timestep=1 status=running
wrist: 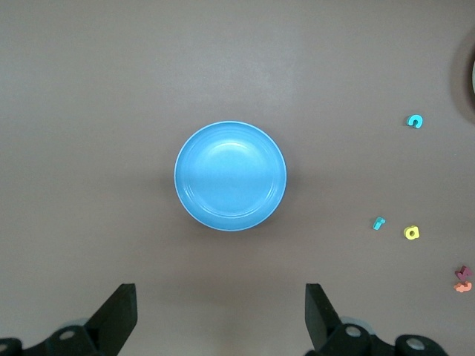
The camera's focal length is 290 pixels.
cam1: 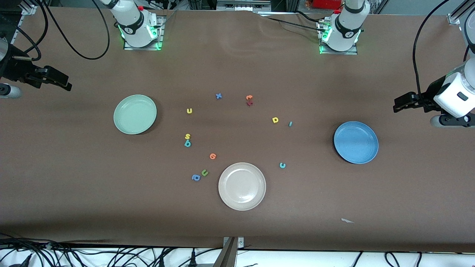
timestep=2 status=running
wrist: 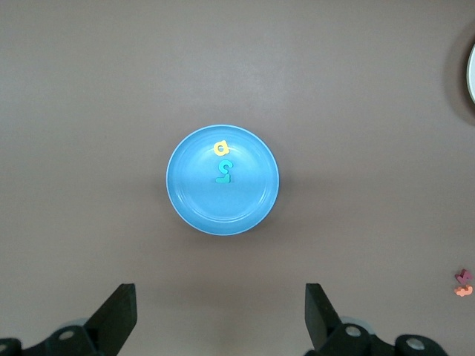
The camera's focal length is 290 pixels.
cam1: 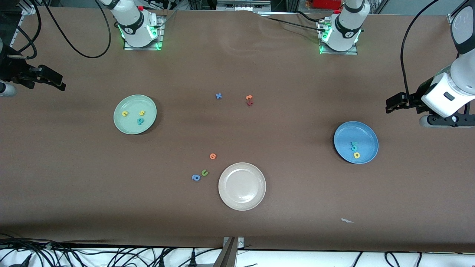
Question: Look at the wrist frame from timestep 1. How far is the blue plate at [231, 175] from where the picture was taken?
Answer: about 52.5 cm

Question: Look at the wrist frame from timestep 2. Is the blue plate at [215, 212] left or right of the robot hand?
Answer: left

